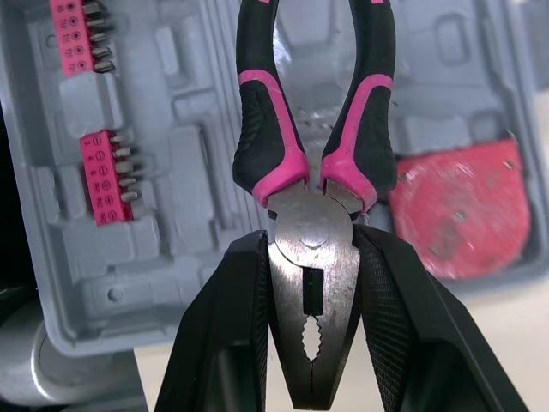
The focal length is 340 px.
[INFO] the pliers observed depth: 8.6 cm
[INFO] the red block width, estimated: 5.6 cm
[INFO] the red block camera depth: 14.8 cm
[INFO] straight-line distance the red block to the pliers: 9.3 cm
